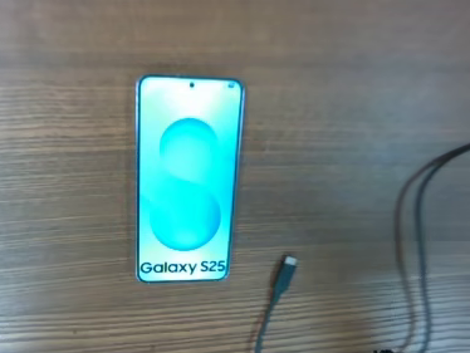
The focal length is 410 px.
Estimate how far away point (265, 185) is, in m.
0.306
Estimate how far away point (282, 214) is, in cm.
31.6
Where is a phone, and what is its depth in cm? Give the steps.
Location: (187, 106)
Opposite edges: (189, 279), (191, 77)
Apparent span = √((191 − 189)² + (279 − 77)²) = 202 px
Physical span ≈ 14.4 cm
Distance = focal length × physical span ÷ apparent span = 410 × 14.4 ÷ 202 = 29.2 cm
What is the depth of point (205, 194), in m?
0.291
